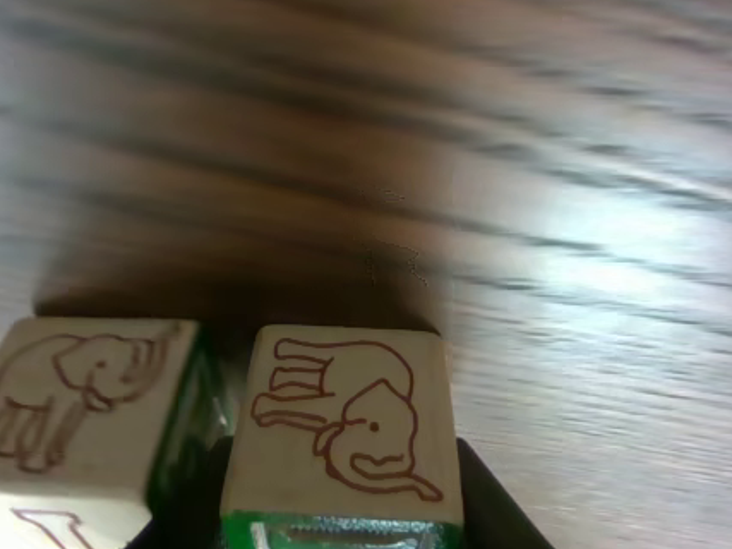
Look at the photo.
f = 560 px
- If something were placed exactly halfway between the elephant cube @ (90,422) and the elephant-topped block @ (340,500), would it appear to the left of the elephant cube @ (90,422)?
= no
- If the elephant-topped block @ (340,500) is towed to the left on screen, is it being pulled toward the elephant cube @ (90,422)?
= yes
